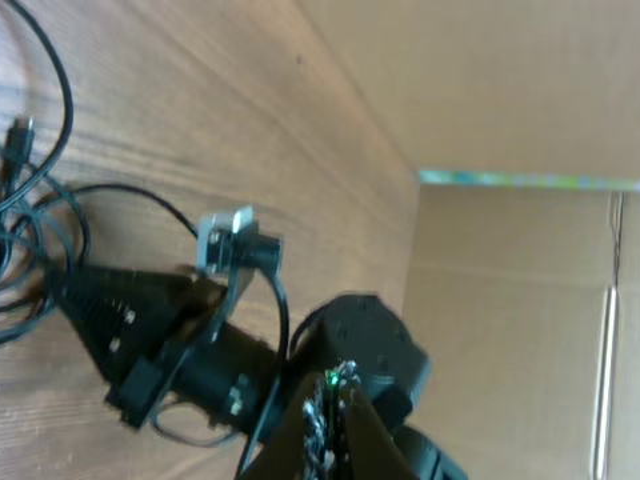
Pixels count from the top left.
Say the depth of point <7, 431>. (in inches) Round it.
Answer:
11
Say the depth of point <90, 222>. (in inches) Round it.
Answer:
13
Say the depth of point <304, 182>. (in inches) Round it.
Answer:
23
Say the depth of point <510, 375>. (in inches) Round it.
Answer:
37
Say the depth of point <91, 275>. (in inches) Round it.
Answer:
11
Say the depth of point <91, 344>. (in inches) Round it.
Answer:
10
